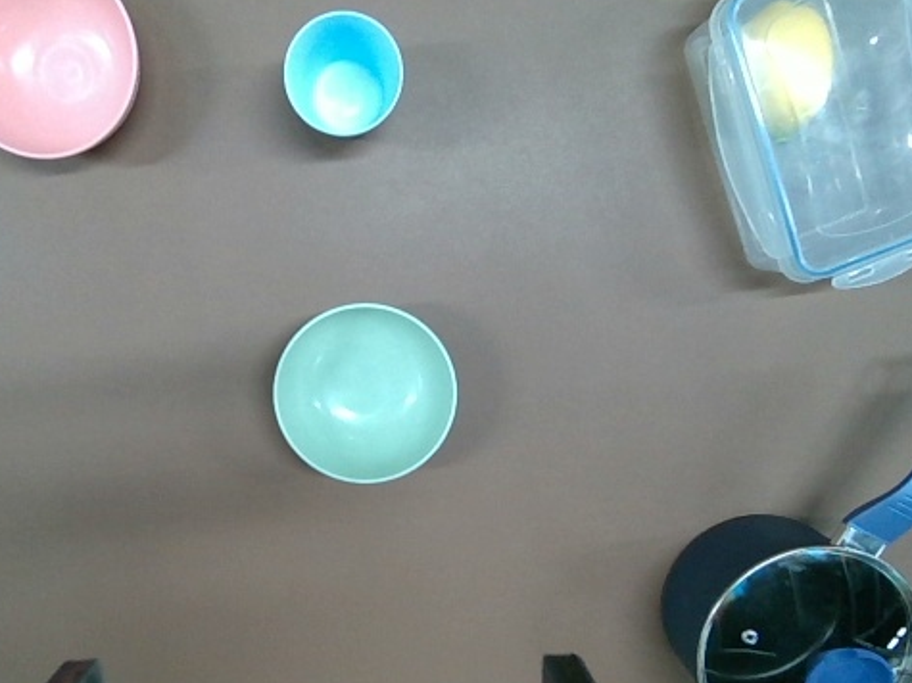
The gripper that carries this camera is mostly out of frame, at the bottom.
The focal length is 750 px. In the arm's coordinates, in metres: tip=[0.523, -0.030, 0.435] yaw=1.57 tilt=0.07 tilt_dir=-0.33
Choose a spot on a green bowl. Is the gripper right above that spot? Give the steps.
Green bowl: pixel (363, 388)
Where the gripper would land: (369, 371)
Gap right in the image ≈ -0.004 m
Gap up in the image ≈ -0.014 m
Image right, in the arm's axes = (cos(yaw), sin(yaw)) = (cos(1.57), sin(1.57)) = (0.001, 1.000)
Image up, in the arm's axes = (-sin(yaw), cos(yaw)) = (-1.000, 0.001)
Move = gap right * image right + gap up * image up = -0.004 * (0.001, 1.000) + (-0.014) * (-1.000, 0.001) = (0.014, -0.004) m
New position = tip + move = (0.523, -0.030) + (0.014, -0.004) = (0.537, -0.034) m
Length of the move = sqrt(0.014^2 + (-0.004)^2) = 0.015 m
Lined up (within 0.02 m)? 0.015 < 0.02, so yes
